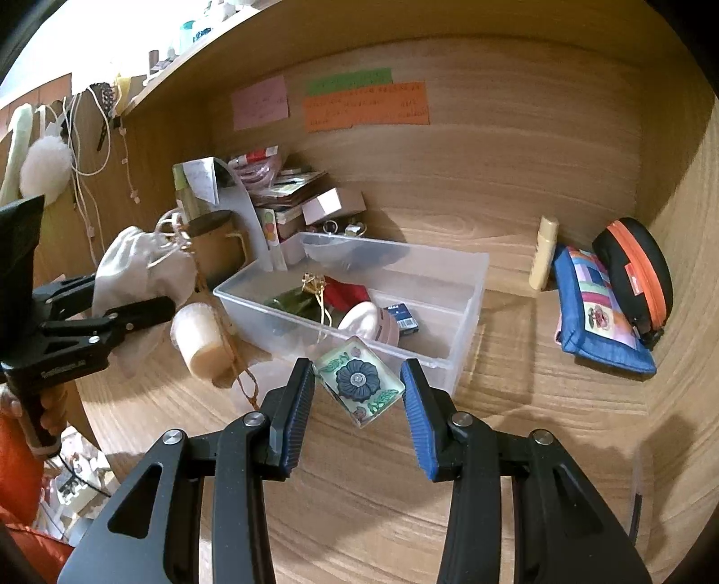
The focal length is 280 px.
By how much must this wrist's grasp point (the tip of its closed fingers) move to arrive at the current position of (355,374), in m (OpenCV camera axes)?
(-0.001, -0.003, -0.011)

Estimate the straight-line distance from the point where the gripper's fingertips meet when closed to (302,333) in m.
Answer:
0.109

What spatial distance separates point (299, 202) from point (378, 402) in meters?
0.374

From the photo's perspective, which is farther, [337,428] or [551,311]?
[551,311]

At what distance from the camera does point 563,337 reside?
0.205m

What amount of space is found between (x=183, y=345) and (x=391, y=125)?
0.392 metres

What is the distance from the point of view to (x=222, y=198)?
404 mm

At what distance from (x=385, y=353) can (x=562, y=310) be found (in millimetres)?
205

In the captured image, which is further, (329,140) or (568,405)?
(329,140)

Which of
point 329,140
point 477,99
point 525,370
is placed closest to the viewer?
point 525,370

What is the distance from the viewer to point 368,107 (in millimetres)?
338

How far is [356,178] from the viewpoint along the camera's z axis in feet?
1.372

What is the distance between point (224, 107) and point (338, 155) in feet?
0.976

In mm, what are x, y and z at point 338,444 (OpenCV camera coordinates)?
(-13, 117, 202)

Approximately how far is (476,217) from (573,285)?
0.591ft

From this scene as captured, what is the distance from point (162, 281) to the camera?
15.5 centimetres

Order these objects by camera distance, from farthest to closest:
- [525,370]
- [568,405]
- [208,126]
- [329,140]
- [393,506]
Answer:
1. [208,126]
2. [329,140]
3. [525,370]
4. [568,405]
5. [393,506]

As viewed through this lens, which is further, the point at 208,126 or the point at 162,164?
the point at 208,126

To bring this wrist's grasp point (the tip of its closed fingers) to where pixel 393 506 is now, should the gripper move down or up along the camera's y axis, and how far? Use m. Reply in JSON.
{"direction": "down", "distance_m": 0.109}

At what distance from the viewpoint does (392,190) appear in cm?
40.4

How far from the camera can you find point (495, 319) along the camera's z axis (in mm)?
300

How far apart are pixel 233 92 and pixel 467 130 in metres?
0.446

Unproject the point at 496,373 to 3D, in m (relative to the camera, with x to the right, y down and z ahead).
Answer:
(0.137, 0.073, 0.237)

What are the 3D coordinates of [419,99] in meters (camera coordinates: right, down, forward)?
(0.089, -0.273, 0.302)

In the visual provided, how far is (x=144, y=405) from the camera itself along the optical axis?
236 millimetres

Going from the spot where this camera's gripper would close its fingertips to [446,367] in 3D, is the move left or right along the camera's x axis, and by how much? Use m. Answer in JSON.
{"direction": "right", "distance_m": 0.055}

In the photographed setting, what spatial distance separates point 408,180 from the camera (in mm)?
384
